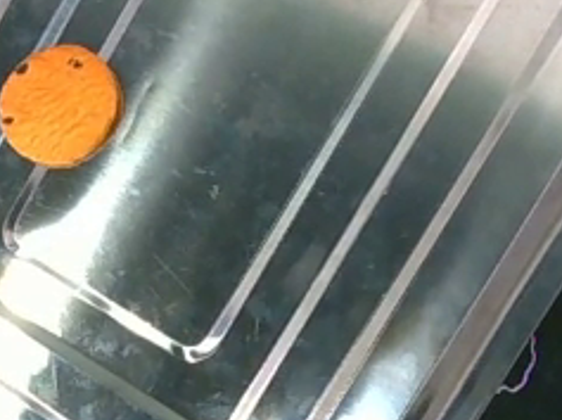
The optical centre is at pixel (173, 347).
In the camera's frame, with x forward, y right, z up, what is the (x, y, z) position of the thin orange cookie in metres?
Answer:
[0.324, -0.040, 0.084]
